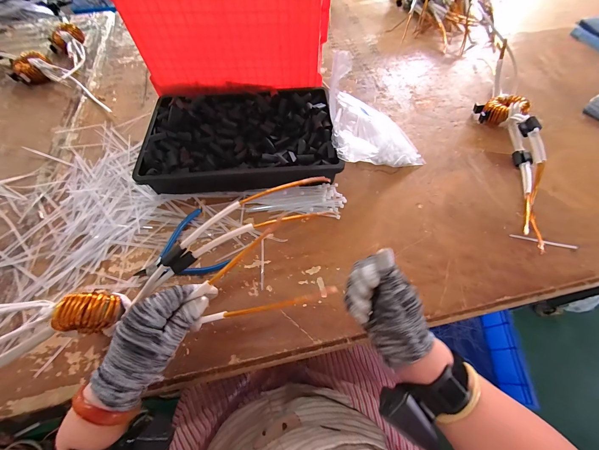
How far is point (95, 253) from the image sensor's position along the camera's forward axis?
1.403 ft

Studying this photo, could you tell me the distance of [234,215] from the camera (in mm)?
470

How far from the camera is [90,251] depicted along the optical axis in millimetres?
429

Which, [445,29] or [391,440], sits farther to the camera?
[445,29]

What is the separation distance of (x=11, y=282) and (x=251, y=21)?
0.598 meters

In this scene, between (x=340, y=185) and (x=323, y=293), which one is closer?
(x=323, y=293)

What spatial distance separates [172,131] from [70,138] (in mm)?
271

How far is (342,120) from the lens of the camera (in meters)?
0.580

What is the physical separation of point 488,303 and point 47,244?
2.399 feet

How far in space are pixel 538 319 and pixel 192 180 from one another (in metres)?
1.388

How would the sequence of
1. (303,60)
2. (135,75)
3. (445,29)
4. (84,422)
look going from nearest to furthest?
(84,422)
(303,60)
(135,75)
(445,29)

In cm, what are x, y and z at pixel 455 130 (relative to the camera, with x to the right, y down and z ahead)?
(35.8, -21.6, 58.3)

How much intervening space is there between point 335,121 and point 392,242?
24.5 centimetres

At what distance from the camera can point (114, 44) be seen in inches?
31.06

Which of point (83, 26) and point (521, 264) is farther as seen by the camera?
point (83, 26)

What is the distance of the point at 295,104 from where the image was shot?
0.541 m

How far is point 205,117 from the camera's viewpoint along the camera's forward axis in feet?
1.755

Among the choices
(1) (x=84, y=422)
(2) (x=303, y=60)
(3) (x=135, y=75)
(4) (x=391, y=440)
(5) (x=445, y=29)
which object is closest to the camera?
(1) (x=84, y=422)

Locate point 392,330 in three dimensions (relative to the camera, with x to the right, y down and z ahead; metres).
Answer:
(0.098, 0.112, 0.270)

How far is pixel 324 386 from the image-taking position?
0.463 m

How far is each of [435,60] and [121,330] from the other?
3.111 feet

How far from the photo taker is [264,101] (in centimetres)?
54.7

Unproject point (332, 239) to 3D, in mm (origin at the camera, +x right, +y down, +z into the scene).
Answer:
(59, 25, 447)
